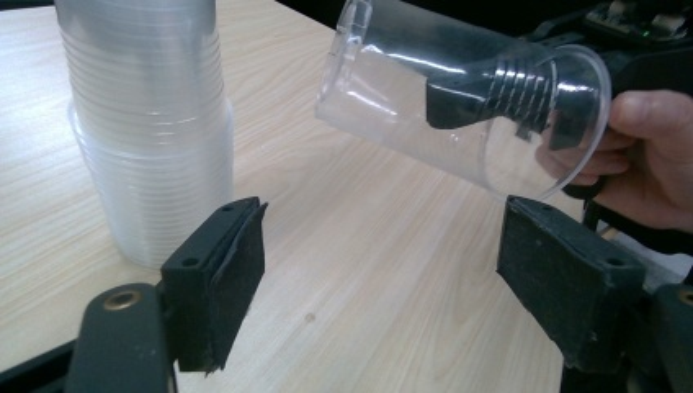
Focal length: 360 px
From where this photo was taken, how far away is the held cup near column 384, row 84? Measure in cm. 12.8
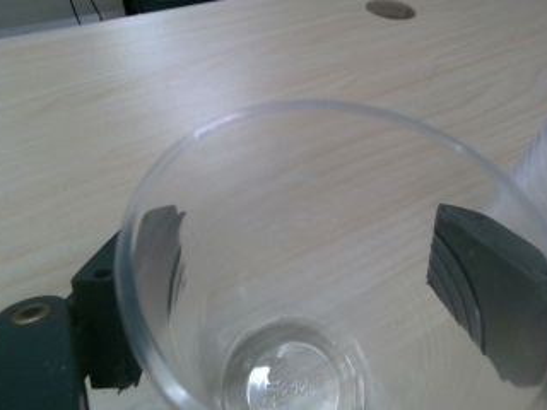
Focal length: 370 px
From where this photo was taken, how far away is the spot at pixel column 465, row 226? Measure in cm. 8.9
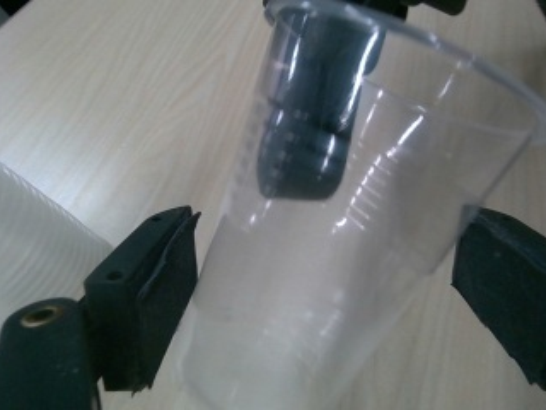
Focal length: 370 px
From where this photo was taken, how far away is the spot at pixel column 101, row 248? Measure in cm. 21.5
